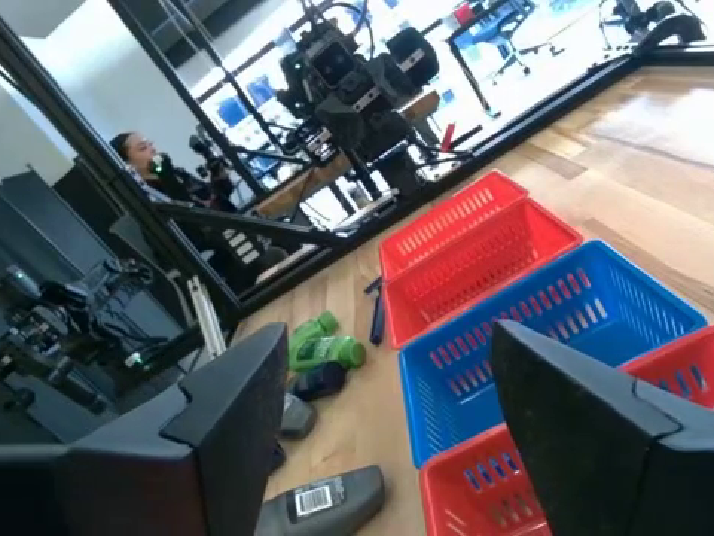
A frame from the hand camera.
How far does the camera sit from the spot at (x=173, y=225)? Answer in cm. About 76.1 cm.
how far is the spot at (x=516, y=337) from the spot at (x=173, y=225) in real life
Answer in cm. ~74.5 cm
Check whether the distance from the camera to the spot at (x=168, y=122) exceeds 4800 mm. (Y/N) N
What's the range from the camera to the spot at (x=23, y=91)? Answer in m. Depth: 0.682 m.
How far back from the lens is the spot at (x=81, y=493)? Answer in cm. 3.7 cm or so.
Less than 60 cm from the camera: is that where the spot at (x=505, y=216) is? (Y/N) Y
